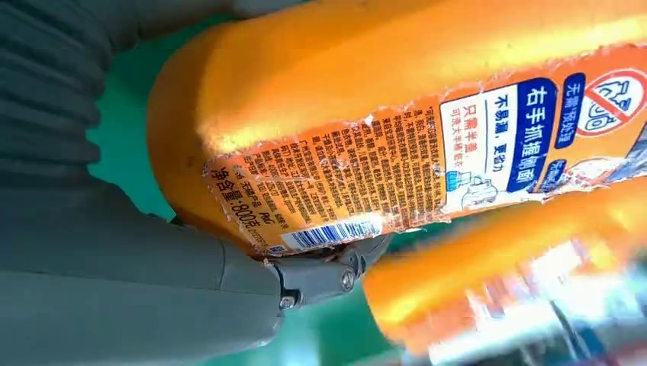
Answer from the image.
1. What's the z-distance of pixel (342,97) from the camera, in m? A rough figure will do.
approx. 0.09 metres
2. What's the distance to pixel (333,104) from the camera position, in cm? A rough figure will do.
approx. 9 centimetres
